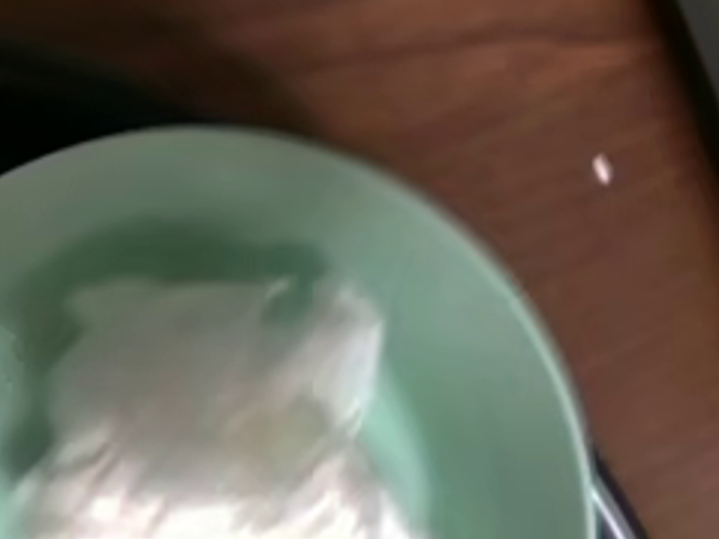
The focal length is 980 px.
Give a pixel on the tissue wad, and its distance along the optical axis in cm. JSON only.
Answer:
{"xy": [209, 459], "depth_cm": 15.2}

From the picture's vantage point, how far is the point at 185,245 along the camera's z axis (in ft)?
0.521

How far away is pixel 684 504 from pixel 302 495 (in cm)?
10.2

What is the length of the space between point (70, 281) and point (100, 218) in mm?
13

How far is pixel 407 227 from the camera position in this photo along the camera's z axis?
0.501 feet

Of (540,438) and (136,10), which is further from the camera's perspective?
(136,10)

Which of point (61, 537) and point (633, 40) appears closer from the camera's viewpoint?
point (61, 537)

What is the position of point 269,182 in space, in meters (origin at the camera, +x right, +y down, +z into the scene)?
(-0.014, -0.014, 0.152)

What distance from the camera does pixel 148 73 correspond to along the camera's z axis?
0.636 ft

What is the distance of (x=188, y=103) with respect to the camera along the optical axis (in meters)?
0.196

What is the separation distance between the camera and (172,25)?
197 millimetres

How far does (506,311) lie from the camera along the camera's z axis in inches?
6.13

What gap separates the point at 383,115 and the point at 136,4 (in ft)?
0.182

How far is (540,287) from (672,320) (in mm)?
33

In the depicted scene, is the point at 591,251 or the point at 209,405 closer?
the point at 209,405

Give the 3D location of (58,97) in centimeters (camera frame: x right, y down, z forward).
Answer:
(-5.4, -3.1, 17.3)

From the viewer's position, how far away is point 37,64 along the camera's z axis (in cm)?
17.4

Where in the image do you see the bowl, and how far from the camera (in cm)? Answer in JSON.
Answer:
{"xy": [494, 371], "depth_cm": 16.0}

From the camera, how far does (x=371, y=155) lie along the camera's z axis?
20.6 cm
